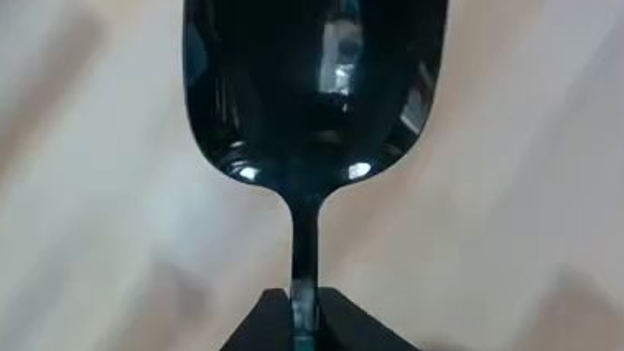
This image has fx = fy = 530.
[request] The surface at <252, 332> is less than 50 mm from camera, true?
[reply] Nope
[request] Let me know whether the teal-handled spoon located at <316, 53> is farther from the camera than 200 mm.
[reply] Nope
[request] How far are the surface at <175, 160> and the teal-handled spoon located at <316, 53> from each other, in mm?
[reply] 197 mm
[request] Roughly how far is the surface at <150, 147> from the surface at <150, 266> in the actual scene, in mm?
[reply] 64 mm
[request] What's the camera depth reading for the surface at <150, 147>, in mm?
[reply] 282 mm
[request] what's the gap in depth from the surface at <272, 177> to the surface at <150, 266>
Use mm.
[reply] 168 mm
